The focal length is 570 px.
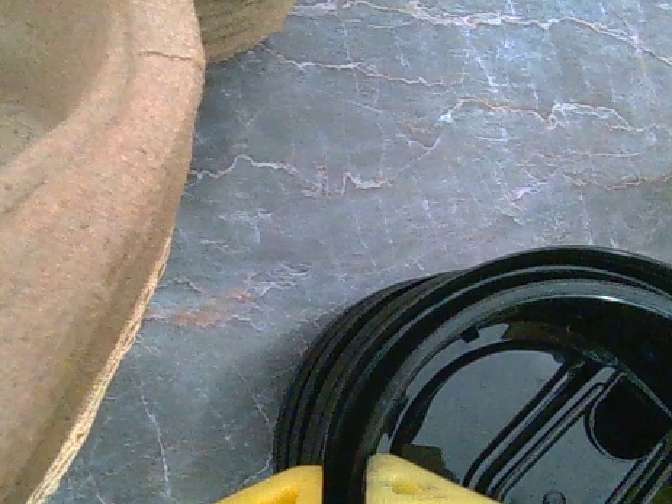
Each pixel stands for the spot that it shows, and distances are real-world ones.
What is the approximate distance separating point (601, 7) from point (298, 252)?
0.596ft

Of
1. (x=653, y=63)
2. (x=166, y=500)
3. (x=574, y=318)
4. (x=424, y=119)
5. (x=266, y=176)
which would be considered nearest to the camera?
(x=574, y=318)

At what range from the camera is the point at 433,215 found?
0.192 metres

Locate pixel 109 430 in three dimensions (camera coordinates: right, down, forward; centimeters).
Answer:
(-5.7, 4.5, 14.3)

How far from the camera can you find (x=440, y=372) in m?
0.113

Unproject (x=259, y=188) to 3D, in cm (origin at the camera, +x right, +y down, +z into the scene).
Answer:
(-2.3, -1.9, 17.3)

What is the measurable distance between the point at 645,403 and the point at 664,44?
20.7 cm

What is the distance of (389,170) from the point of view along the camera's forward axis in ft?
0.624

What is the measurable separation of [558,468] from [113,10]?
0.367 feet

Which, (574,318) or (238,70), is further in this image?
(238,70)

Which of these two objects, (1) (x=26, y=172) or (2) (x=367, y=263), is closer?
(1) (x=26, y=172)

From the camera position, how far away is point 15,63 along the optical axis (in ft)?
0.273

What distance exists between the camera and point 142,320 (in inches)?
6.00

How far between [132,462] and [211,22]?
10.6 cm

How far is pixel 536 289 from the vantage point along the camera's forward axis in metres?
0.098

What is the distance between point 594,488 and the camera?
11.4 cm

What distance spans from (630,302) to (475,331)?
0.096 feet

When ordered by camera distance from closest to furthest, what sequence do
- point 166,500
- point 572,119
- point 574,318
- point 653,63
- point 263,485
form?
point 263,485, point 574,318, point 166,500, point 572,119, point 653,63

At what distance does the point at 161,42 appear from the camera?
0.214ft

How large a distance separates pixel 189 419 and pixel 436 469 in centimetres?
7.1

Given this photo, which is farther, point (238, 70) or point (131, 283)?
point (238, 70)

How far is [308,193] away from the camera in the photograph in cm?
17.8

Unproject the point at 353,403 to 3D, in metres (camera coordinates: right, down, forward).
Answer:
(0.003, 0.024, 0.091)
